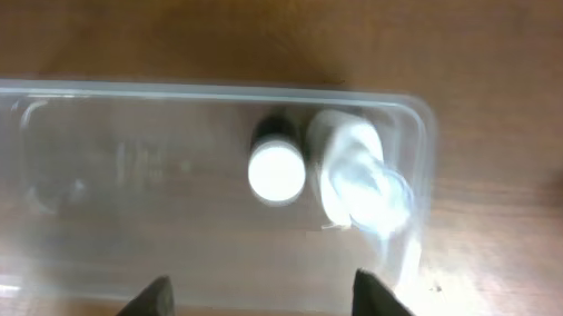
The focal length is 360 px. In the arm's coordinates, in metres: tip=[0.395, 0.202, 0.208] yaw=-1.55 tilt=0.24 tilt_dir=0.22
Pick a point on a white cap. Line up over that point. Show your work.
White cap: pixel (276, 166)
Where the gripper would land: (258, 193)
Gap right in the picture ≈ 0.008 m
Gap up in the picture ≈ 0.015 m
Picture right, in the arm's axes = (cos(yaw), sin(yaw)) = (cos(-1.55), sin(-1.55)) = (0.021, -1.000)
Picture up, in the arm's axes = (-sin(yaw), cos(yaw)) = (1.000, 0.021)
Move = gap right · picture right + gap up · picture up = 0.008 · (0.021, -1.000) + 0.015 · (1.000, 0.021) = (0.015, -0.008) m
Goal = tip + move = (0.395, 0.202) + (0.015, -0.008) = (0.410, 0.194) m
Length of the move = √(0.015² + (-0.008)²) = 0.017 m
Lined up before moving (within 0.02 m)? 0.017 < 0.02, so yes
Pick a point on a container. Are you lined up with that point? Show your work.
Container: pixel (76, 194)
Where the gripper would land: (258, 193)
Gap right in the picture ≈ -0.167 m
Gap up in the picture ≈ -0.039 m
Picture right, in the arm's axes = (cos(yaw), sin(yaw)) = (cos(-1.55), sin(-1.55)) = (0.021, -1.000)
Picture up, in the arm's axes = (-sin(yaw), cos(yaw)) = (1.000, 0.021)
Move = gap right · picture right + gap up · picture up = -0.167 · (0.021, -1.000) + (-0.039) · (1.000, 0.021) = (-0.043, 0.166) m
Goal = tip + move = (0.395, 0.202) + (-0.043, 0.166) = (0.352, 0.368) m
Length of the move = √((-0.043)² + 0.166²) = 0.171 m
Lined up (within 0.02 m)? 0.171 ≥ 0.02, so no
